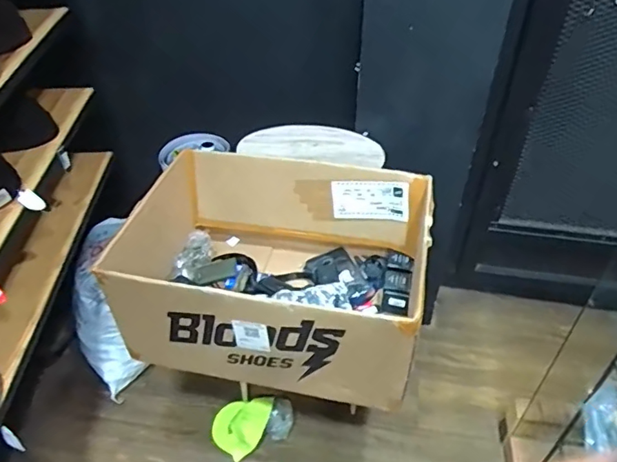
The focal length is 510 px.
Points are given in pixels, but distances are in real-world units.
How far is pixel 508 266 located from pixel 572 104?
0.616m

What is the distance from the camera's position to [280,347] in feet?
3.616

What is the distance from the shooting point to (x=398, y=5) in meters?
1.155

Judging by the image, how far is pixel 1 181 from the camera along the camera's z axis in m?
1.211

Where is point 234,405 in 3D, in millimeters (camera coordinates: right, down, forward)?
(-231, 546, 1608)

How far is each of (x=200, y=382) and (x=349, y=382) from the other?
0.697 metres

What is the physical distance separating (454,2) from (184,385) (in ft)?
4.404

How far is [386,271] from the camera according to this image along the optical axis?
1430mm

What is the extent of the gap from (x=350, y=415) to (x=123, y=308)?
0.792 m

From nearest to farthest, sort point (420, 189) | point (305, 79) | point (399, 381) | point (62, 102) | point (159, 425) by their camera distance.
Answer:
point (399, 381), point (420, 189), point (62, 102), point (159, 425), point (305, 79)

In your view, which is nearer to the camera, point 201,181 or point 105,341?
point 201,181

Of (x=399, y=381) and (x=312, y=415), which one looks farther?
(x=312, y=415)

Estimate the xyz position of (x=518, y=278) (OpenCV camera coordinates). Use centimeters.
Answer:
(74.3, 16.8, 181.9)

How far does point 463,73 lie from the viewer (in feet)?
4.060

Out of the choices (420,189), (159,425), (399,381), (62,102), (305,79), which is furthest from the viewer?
(305,79)

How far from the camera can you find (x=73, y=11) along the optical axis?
4.319 feet

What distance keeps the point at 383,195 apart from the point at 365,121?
19.8 cm

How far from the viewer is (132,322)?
3.887ft

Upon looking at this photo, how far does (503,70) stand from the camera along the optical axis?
1.397m

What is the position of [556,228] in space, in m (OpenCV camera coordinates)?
(0.798, -0.009, 1.658)

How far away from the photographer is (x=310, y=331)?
3.473ft

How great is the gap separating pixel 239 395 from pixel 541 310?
110.0 cm

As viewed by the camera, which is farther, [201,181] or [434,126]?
[201,181]
